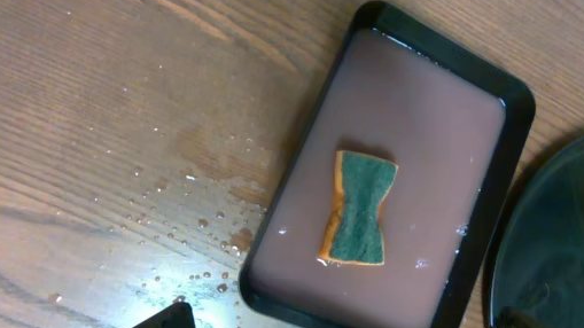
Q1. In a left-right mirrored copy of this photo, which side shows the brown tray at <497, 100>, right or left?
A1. left

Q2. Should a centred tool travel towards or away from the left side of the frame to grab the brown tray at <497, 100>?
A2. away from

